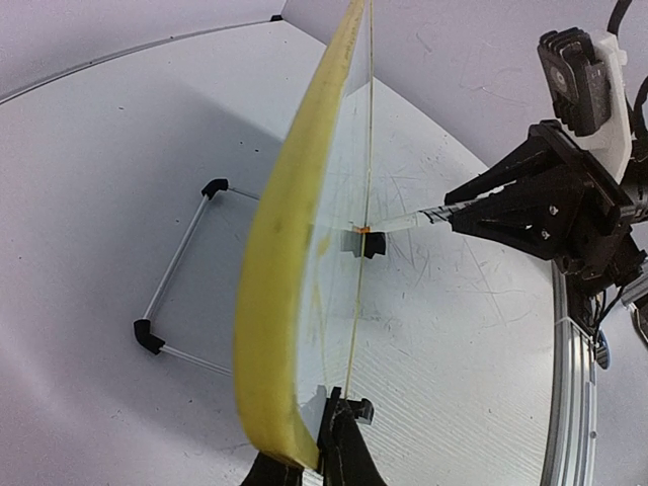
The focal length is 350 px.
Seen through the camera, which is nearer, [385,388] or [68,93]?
[385,388]

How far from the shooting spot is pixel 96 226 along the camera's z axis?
0.773ft

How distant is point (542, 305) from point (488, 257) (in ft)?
0.414

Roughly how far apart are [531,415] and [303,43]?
0.710m

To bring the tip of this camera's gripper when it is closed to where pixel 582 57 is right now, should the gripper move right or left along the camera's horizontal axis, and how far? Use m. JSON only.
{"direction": "right", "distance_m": 0.126}

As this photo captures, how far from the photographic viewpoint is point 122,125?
30.4 centimetres

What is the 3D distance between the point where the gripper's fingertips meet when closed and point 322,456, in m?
0.029

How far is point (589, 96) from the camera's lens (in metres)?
0.124

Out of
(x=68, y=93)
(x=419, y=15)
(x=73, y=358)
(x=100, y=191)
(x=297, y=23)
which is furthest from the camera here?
(x=297, y=23)

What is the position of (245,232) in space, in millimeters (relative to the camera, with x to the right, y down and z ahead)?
(-60, -4, 294)

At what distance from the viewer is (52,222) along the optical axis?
219 millimetres

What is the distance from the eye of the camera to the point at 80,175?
0.829ft

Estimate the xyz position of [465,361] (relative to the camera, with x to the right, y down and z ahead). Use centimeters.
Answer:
(15.1, 12.6, 31.0)

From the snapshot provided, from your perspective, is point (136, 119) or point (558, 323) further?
point (558, 323)

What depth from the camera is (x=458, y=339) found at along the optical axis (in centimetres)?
32.3

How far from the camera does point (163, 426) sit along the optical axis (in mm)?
180

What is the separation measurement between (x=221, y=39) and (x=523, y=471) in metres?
0.716

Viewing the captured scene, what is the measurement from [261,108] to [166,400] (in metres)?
0.347

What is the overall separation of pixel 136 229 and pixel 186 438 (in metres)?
0.162

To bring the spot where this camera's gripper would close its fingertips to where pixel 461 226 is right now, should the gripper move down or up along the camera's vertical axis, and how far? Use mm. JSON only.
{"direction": "up", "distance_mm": 58}

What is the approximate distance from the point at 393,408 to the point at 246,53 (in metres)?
0.524

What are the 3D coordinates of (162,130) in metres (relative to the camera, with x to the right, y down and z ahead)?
(-0.159, -0.111, 0.323)

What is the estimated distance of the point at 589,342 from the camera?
0.418m

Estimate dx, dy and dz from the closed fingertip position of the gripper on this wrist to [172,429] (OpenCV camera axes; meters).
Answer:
(-0.090, 0.070, 0.088)

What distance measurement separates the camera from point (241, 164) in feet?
1.114

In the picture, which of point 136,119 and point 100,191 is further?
point 136,119

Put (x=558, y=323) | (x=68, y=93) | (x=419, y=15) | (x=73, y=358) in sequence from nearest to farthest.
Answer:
1. (x=73, y=358)
2. (x=68, y=93)
3. (x=558, y=323)
4. (x=419, y=15)
